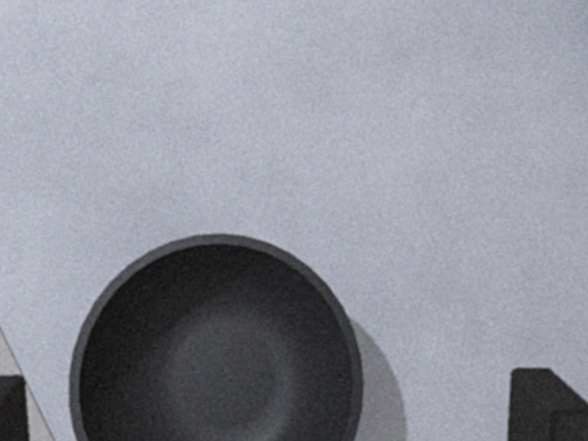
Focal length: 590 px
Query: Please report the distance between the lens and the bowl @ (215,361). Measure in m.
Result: 0.188 m.
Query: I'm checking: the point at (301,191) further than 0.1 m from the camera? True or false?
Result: True.
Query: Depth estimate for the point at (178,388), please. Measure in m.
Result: 0.187 m.
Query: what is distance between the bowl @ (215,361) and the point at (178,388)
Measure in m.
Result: 0.014 m.
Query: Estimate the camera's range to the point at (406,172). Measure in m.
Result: 0.203 m.
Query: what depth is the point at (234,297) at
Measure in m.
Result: 0.190 m.
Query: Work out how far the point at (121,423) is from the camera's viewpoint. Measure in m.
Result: 0.175 m.
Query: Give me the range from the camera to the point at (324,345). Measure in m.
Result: 0.179 m.
